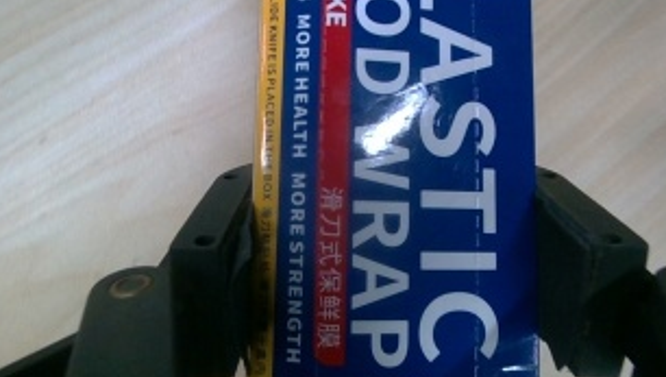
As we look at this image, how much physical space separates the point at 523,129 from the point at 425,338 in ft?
0.144

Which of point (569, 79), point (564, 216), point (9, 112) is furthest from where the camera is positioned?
point (569, 79)

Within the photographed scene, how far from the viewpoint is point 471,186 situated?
0.292ft

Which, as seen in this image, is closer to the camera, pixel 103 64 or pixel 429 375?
pixel 429 375

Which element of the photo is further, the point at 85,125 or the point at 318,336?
the point at 85,125

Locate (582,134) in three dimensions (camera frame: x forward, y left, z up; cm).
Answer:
(21.6, -11.6, 2.5)

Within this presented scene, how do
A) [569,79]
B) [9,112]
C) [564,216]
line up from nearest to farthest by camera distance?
[564,216] → [9,112] → [569,79]

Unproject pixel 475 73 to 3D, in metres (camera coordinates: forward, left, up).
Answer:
(0.092, -0.028, 0.023)

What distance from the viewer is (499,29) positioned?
0.093 metres

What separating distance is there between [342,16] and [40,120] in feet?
0.426

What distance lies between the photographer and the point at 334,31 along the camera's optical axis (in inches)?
3.55

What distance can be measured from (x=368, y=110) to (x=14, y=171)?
0.466 ft

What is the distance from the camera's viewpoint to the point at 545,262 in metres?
0.086

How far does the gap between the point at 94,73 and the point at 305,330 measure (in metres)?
0.134

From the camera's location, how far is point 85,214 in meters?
0.173

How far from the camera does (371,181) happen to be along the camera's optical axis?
0.287 ft

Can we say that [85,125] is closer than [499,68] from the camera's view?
No

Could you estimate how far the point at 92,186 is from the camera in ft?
0.566

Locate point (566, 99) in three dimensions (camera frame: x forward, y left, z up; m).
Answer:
(0.212, -0.107, 0.041)

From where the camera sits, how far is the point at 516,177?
0.090 meters

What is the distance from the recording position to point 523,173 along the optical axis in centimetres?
9.0

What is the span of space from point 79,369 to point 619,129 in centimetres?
23.9
